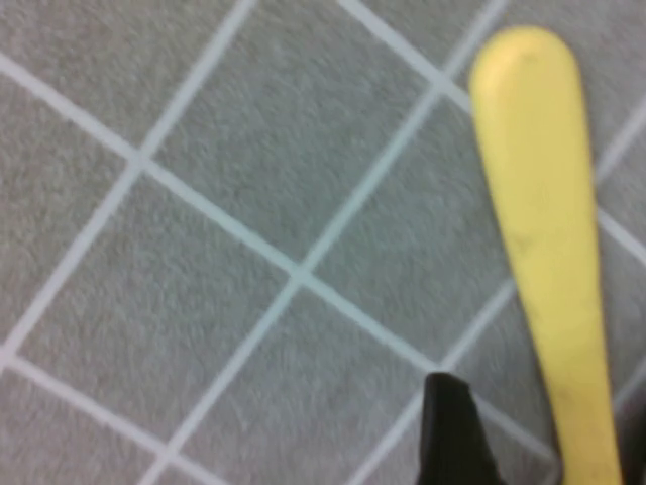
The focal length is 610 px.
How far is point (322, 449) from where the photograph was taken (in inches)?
6.39

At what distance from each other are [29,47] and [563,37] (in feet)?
0.391

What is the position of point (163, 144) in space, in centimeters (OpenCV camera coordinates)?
(-3.6, -2.5, 13.9)

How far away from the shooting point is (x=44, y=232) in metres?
0.141

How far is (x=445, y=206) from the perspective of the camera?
15.0 centimetres

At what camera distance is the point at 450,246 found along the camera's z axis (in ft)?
0.501

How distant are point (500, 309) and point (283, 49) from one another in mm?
85

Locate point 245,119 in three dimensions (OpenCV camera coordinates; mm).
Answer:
(-17, -31, 140)

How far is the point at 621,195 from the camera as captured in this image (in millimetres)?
155

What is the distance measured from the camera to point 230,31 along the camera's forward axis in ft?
0.444

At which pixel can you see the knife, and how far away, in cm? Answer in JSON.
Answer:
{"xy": [544, 232], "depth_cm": 14.8}

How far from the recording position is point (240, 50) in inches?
5.36

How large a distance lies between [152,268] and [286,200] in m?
0.035

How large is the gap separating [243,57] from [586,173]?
0.084 metres

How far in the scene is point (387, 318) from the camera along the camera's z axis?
0.156m
